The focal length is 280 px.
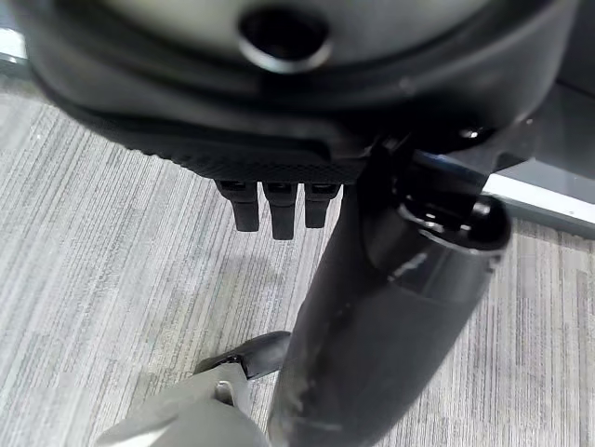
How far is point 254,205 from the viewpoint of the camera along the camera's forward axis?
158 millimetres

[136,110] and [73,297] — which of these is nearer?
[136,110]

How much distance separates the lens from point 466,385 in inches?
25.01

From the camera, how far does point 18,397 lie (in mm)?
459

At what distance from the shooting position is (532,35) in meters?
0.04

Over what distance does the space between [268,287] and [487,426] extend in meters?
0.57

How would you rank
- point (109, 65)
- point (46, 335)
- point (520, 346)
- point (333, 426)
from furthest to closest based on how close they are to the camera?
1. point (520, 346)
2. point (46, 335)
3. point (333, 426)
4. point (109, 65)

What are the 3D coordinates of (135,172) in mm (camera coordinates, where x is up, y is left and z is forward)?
(124, 346, 564)

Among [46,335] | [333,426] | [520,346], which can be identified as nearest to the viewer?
[333,426]

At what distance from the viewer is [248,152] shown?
0.206 ft

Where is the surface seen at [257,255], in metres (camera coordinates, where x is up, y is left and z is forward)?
(-0.042, 0.110, 0.591)

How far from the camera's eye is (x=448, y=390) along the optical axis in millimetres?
621

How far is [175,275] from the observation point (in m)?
0.55

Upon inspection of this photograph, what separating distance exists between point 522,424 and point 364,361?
2.838ft

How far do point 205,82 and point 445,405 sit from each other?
751mm

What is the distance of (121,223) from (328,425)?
23.46 inches

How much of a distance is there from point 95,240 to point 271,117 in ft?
2.00

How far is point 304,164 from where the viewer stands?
0.07 m

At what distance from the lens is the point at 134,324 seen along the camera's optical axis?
0.52 metres

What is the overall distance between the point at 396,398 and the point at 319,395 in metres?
0.02

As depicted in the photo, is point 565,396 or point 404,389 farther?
point 565,396

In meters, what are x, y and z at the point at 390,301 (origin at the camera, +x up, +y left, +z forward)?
(-0.013, -0.016, 0.057)

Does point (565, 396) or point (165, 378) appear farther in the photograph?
point (565, 396)
